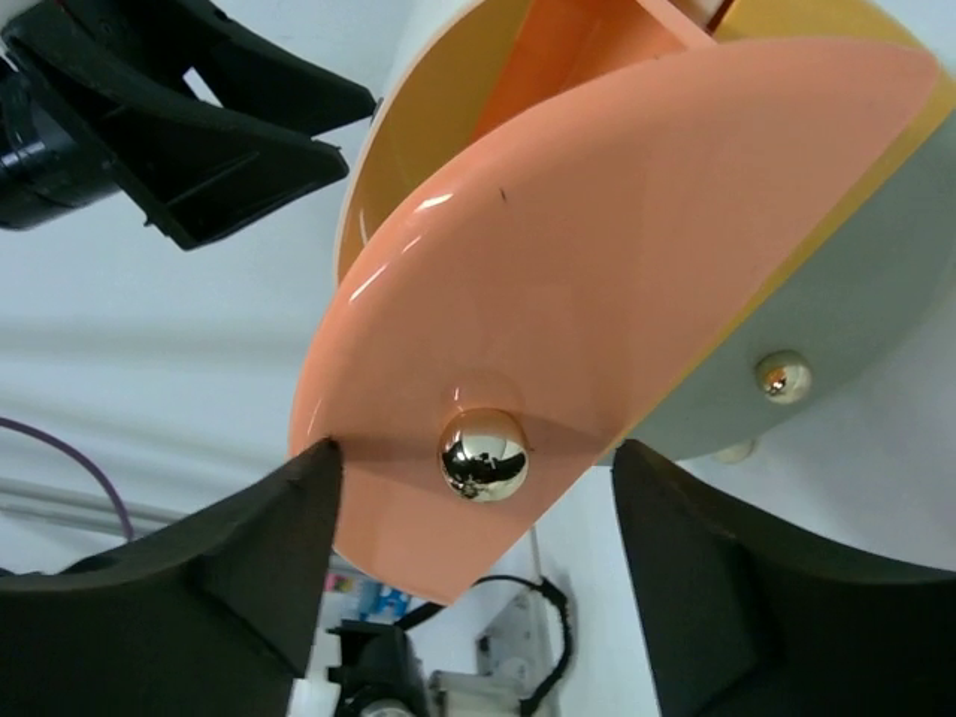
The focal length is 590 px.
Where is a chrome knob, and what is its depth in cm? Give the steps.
Pixel: (483, 448)
Opposite edges: (483, 410), (483, 501)
Span in pixels = 501 - 410 = 91 px
True span ≈ 2.2 cm
Distance from the camera = focal length × true span / span in pixels = 590 × 2.2 / 91 = 14.3 cm
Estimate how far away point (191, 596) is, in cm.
7.1
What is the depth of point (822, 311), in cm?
22.7
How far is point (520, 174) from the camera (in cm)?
10.3
